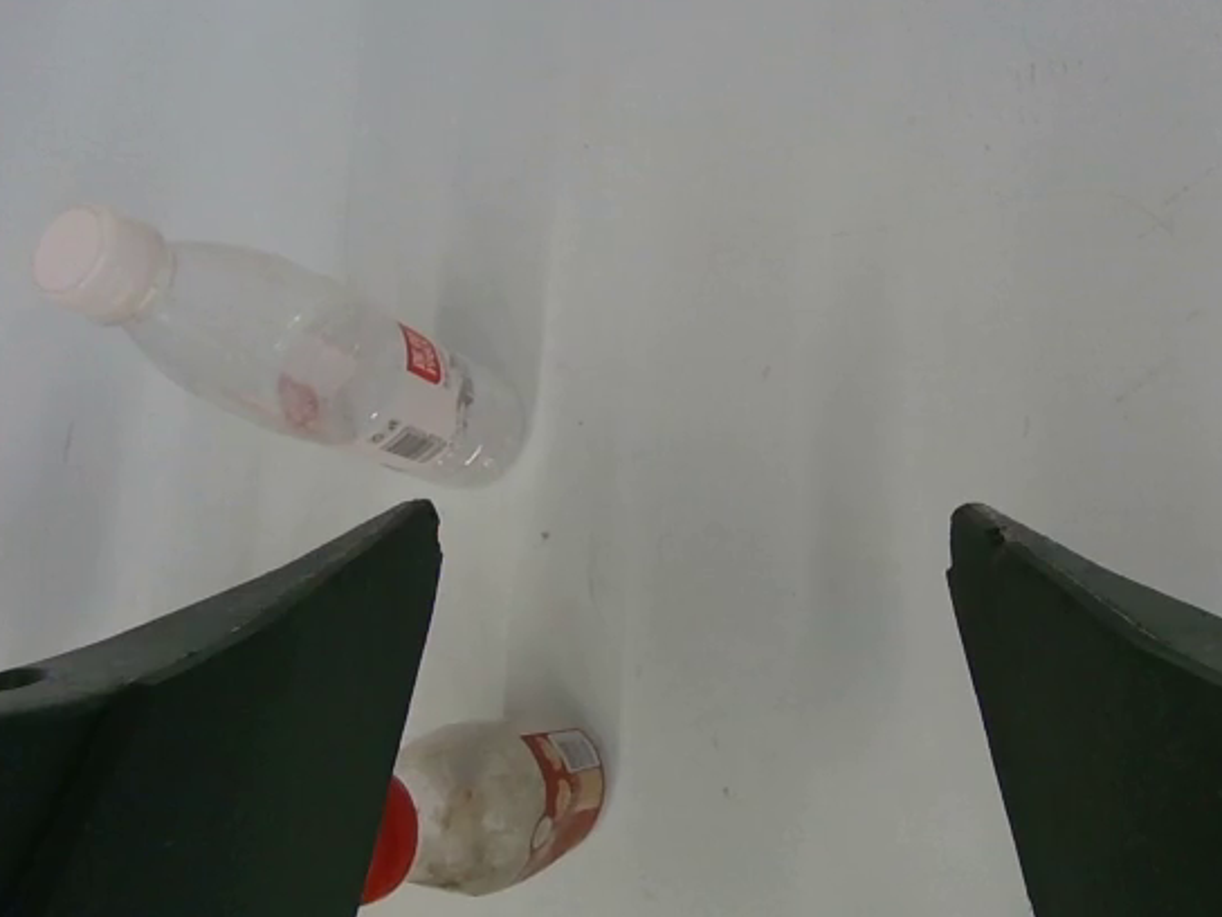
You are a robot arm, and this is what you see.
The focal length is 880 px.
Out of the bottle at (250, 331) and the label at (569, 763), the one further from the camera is the label.
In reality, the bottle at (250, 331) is 2 inches wide.
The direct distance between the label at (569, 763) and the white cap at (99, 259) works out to 10 inches.
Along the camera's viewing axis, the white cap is 10 inches out.
